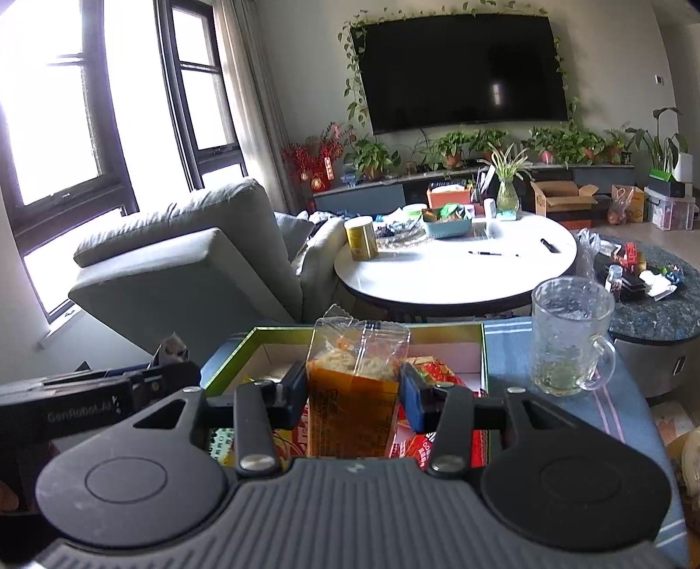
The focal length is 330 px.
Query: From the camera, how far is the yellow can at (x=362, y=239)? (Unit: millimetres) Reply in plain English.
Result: It's 868 mm away.
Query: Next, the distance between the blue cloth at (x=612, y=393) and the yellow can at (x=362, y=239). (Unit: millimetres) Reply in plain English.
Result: About 722 mm, straight-line.
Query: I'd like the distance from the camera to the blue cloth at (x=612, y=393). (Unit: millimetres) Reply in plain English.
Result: The depth is 223 mm.
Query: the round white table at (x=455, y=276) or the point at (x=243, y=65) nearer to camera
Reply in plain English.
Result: The round white table at (x=455, y=276).
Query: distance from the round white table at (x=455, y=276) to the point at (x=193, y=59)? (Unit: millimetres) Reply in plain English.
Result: 2043 mm
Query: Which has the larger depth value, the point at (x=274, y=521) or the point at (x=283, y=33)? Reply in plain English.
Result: The point at (x=283, y=33) is farther.
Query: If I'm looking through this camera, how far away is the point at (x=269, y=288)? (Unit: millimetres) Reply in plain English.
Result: Somewhere near 639 mm.
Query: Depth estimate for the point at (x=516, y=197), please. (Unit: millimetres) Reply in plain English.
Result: Around 976 mm.
